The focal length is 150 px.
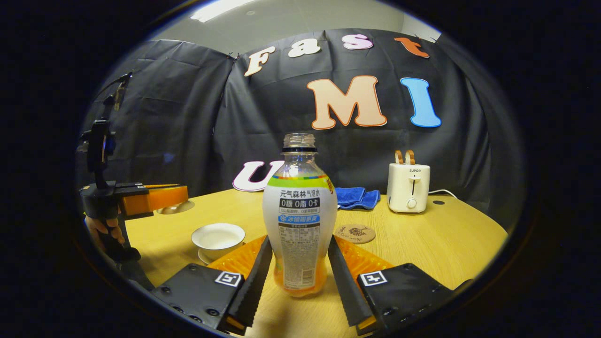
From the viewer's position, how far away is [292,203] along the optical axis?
0.322ft

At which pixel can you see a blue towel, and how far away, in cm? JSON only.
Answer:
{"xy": [358, 197], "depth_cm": 58.0}

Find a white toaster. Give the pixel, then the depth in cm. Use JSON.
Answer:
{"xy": [407, 187], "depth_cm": 40.0}

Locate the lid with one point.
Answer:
(176, 207)

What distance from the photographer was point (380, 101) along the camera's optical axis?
0.604m

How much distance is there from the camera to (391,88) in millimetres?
559

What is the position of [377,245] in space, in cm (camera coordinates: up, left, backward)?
(-18.2, -16.8, -26.5)

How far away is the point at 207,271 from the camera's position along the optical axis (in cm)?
6.0

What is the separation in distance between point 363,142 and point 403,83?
46.6 cm

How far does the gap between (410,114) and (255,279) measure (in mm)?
864

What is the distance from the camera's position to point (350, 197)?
58.1cm

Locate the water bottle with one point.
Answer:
(299, 220)

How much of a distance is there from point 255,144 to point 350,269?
1056mm

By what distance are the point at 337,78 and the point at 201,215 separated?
3.144 ft

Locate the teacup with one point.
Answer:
[218, 238]

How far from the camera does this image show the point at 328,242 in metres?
0.118

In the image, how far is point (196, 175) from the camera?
2.718 feet

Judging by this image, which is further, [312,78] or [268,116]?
[268,116]

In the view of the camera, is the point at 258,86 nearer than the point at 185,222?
No

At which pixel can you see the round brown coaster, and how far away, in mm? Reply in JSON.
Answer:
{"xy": [354, 233], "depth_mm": 328}

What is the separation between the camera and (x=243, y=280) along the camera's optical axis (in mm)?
63

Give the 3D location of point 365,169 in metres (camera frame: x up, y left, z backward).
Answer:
(0.018, -0.331, -0.731)

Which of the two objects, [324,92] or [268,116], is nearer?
[324,92]
